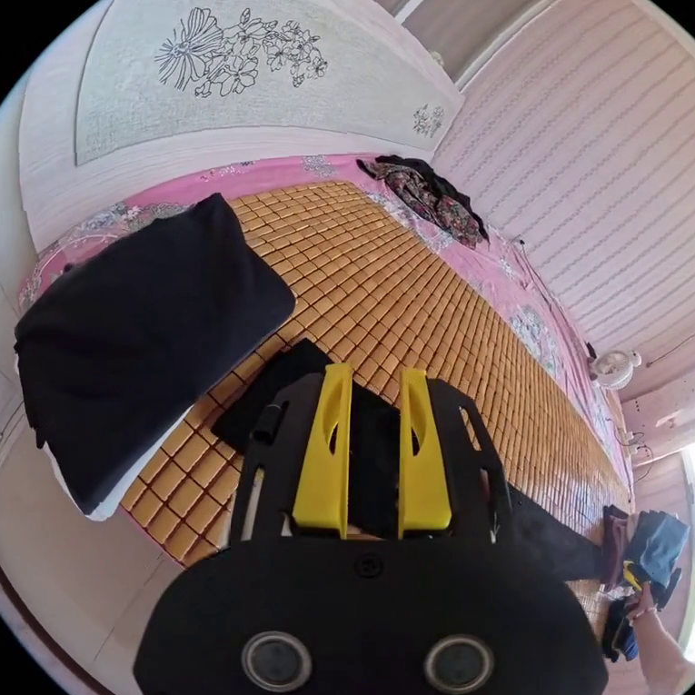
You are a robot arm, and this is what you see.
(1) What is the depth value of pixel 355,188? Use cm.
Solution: 66.7cm
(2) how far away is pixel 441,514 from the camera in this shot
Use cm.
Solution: 5.6cm
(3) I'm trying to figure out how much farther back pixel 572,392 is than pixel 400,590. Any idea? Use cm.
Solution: 65.4cm
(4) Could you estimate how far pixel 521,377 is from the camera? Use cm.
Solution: 55.3cm
